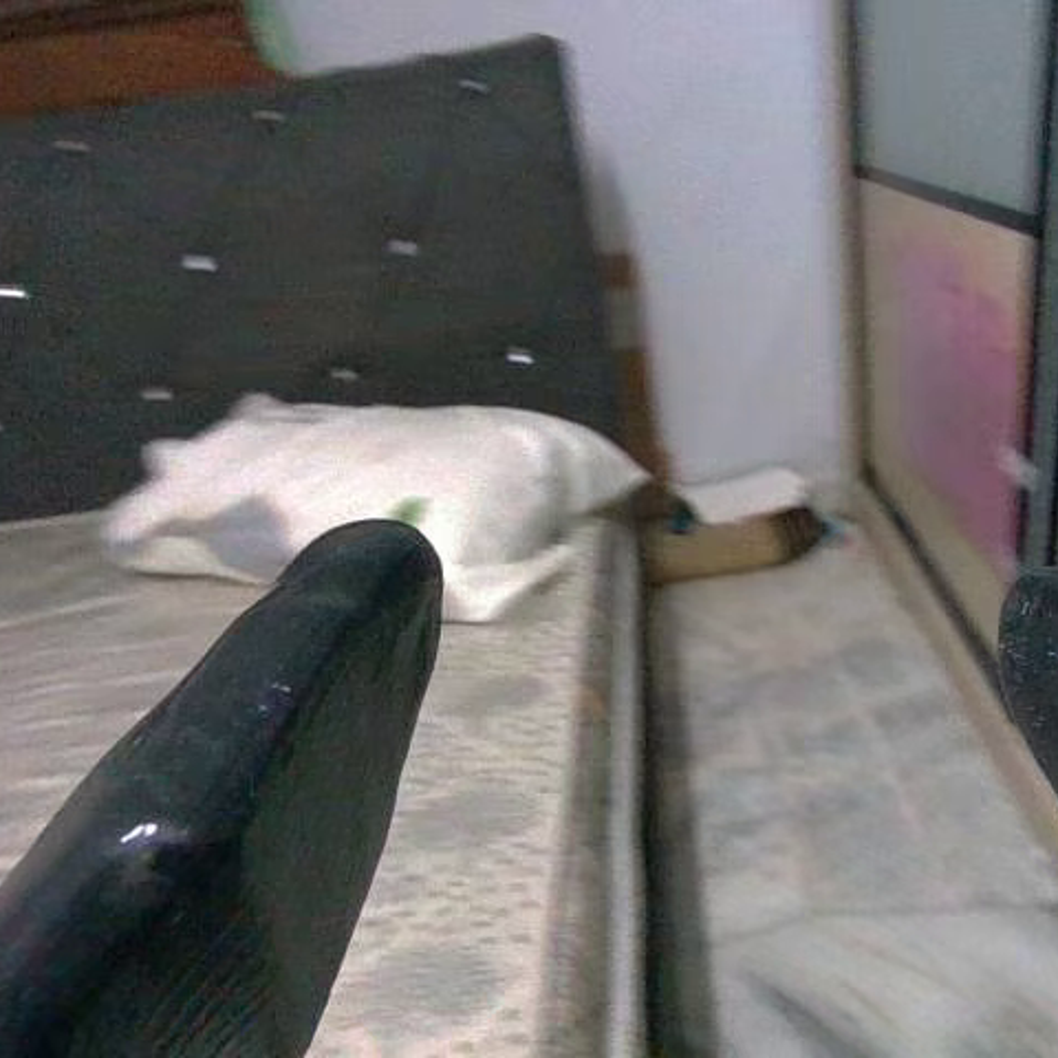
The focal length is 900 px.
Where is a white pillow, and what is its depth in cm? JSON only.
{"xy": [380, 497], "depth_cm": 96.9}
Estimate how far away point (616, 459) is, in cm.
112.5
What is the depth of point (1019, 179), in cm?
92.8
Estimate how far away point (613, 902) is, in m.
0.67
